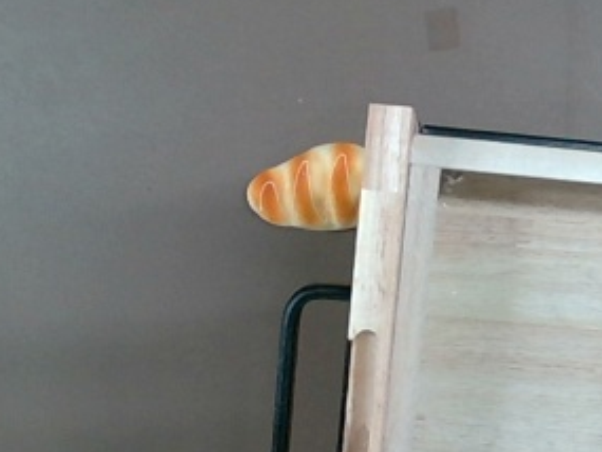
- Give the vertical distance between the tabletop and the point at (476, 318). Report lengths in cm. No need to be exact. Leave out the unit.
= 21
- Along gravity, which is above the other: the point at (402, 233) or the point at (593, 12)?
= point at (402, 233)
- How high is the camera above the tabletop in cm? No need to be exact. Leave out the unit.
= 63
